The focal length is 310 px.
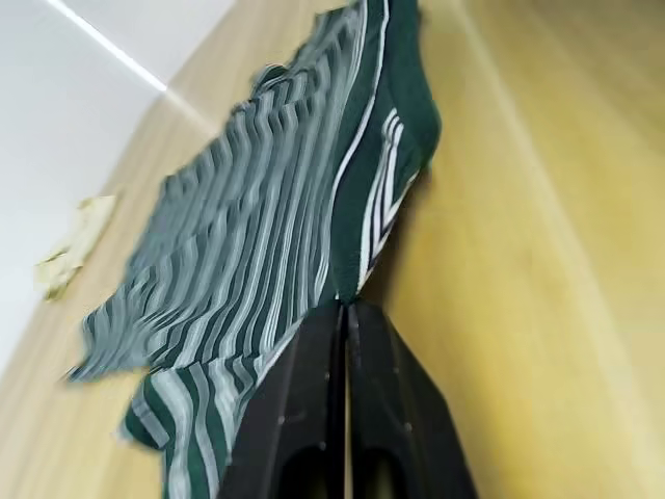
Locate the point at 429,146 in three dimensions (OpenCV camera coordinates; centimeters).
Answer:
(4.5, -6.0, 15.3)

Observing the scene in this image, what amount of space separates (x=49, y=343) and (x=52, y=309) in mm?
81

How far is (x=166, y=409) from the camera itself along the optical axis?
6.73 inches

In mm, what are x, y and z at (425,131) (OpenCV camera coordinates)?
(42, -66, 150)

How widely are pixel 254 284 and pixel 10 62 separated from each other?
0.91m

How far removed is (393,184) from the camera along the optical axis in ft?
0.43

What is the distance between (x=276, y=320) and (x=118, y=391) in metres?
0.18

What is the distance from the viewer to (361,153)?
0.458 feet

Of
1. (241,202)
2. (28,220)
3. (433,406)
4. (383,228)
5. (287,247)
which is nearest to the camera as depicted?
(433,406)

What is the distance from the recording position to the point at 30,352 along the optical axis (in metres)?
0.46

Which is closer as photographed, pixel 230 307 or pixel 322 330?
pixel 322 330

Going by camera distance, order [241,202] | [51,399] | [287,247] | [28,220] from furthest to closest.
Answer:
1. [28,220]
2. [51,399]
3. [241,202]
4. [287,247]

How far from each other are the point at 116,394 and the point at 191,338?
109 mm

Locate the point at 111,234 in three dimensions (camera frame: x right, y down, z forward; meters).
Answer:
(-0.345, -0.055, 0.481)

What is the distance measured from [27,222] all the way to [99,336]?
1.684 ft

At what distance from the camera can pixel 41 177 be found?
0.66 meters

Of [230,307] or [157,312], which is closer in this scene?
[230,307]

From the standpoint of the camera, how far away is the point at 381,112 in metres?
0.15

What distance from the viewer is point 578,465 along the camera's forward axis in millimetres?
86

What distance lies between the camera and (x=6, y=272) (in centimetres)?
59.2

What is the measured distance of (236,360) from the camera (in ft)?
0.55

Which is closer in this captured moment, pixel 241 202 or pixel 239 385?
pixel 239 385

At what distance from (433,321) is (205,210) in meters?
0.25
